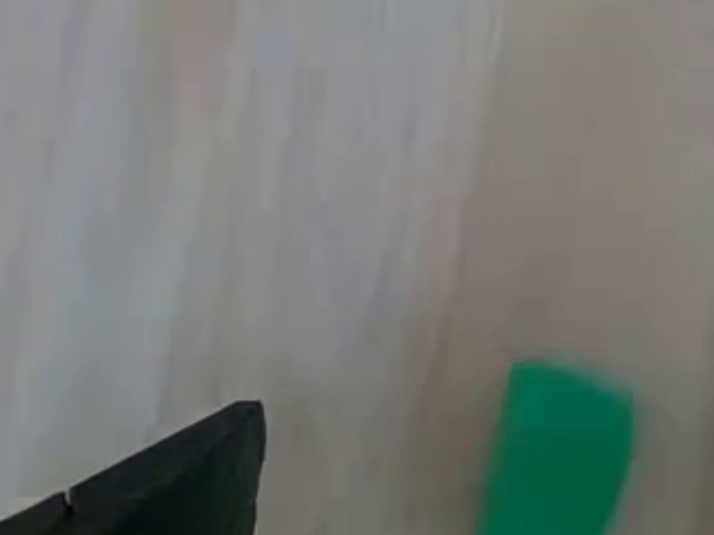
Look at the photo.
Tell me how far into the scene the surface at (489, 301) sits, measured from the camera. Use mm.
123 millimetres.
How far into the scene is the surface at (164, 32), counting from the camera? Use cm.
13.6 centimetres.
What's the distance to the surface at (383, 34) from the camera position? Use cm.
13.1 centimetres.
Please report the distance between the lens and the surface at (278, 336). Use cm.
12.7 centimetres.
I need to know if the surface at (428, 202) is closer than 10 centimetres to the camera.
No.
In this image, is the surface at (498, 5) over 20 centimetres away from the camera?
No.
